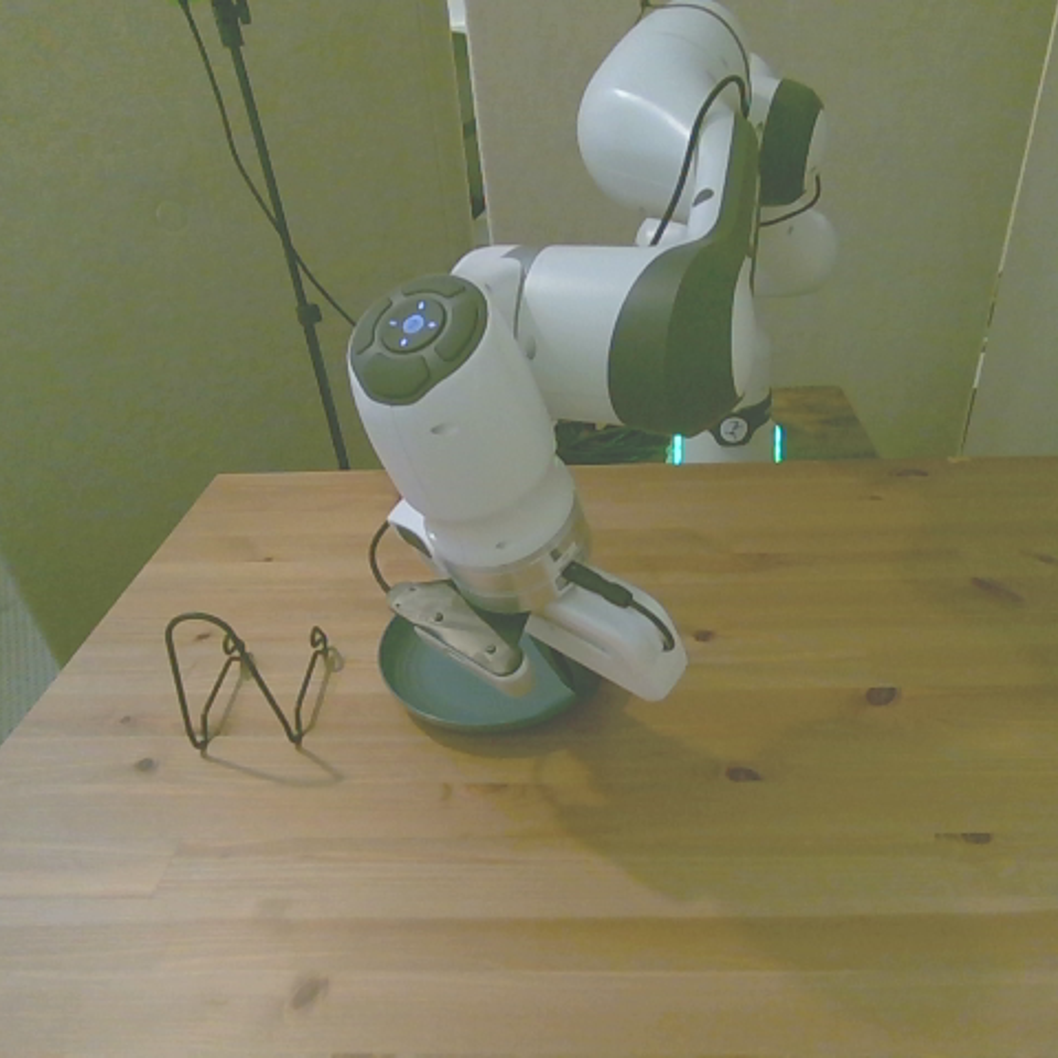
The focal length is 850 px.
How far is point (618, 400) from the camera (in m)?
0.438
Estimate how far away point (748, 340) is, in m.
0.433
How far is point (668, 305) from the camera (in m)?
0.407
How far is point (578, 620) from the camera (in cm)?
48.6
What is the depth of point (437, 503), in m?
0.417
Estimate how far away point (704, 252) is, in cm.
42.1
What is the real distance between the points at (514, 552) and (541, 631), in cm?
11.6
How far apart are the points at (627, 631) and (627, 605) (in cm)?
2.0
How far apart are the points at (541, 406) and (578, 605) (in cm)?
12.3
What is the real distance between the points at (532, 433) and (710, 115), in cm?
26.2
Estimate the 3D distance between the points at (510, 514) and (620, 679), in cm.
14.1
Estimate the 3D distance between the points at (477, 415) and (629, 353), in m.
0.086
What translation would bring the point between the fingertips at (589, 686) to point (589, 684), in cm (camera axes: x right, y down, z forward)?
0.0, -0.6, -2.5
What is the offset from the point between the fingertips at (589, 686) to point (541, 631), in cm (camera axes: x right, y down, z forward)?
-3.0, -5.4, -9.8
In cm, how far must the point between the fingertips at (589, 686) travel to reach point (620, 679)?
13.8
